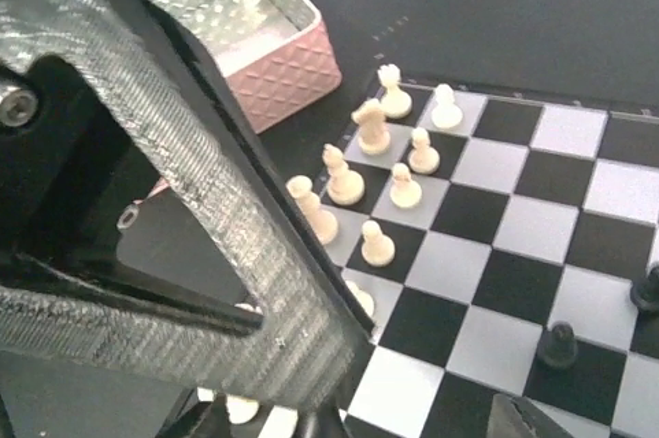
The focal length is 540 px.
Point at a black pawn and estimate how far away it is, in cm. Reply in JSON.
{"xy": [650, 292], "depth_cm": 21.1}
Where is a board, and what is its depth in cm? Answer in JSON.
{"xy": [556, 196], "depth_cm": 25.5}
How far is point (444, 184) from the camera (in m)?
0.28
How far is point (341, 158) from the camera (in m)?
0.26
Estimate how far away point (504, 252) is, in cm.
24.5
